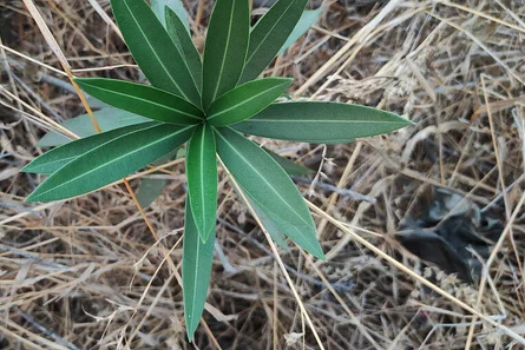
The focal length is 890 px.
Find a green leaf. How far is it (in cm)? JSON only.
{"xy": [320, 123], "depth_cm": 58.6}
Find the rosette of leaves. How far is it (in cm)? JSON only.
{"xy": [208, 121], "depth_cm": 60.5}
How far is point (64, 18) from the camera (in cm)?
87.4
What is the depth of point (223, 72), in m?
0.586
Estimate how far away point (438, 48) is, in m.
0.859
